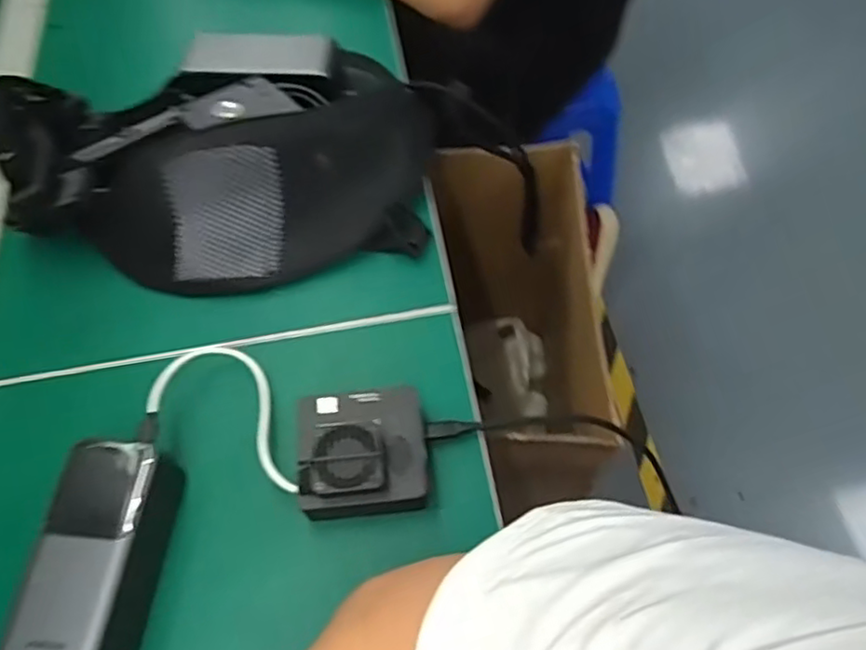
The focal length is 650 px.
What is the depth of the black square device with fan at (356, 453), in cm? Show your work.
Edge pixels: (365, 390), (365, 515)
Actual size ≈ 7.7 cm
Size in pixels = 515 - 390 = 125 px
Distance = focal length × actual size / size in pixels = 650 × 7.7 / 125 = 40.0 cm
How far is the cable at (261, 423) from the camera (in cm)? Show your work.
Edge pixels: (146, 404), (299, 490)
Actual size ≈ 11.4 cm
Size in pixels = √((299 - 146)² + (490 - 404)²) = 176 px
Distance = focal length × actual size / size in pixels = 650 × 11.4 / 176 = 42.1 cm
